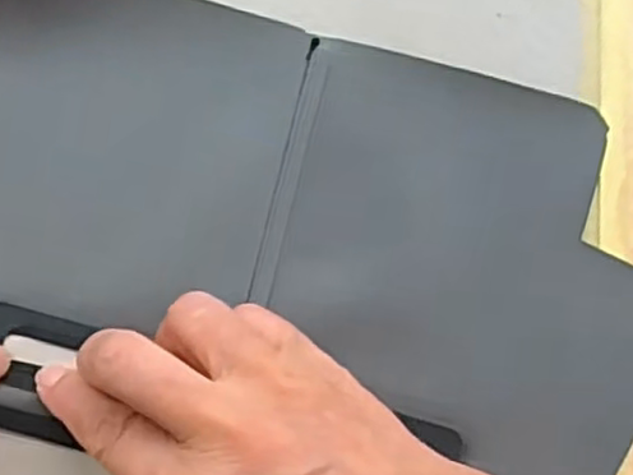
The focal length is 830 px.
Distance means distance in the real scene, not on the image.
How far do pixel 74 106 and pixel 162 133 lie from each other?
0.032 m

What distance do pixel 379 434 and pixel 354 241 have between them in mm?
72

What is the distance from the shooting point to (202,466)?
0.240 meters

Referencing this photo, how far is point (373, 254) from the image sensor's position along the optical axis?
11.79 inches

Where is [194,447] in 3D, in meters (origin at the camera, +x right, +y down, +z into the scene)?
(-0.036, 0.064, 0.246)

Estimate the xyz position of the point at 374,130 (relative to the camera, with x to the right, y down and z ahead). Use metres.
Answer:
(0.021, -0.036, 0.301)

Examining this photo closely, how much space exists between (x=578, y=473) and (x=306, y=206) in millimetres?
135

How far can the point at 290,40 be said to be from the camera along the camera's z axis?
30.3cm

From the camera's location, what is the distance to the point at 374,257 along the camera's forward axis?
0.984ft

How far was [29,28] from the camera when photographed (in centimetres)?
31.0

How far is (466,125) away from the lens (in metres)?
0.299

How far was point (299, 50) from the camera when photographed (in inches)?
11.89

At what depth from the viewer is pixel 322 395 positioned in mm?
260

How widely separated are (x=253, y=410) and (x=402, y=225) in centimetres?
9.3

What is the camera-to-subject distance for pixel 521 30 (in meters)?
0.297

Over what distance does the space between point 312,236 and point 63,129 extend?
0.095 metres

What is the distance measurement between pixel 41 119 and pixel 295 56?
0.301ft

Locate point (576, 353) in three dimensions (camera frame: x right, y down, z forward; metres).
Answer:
(0.093, 0.042, 0.291)
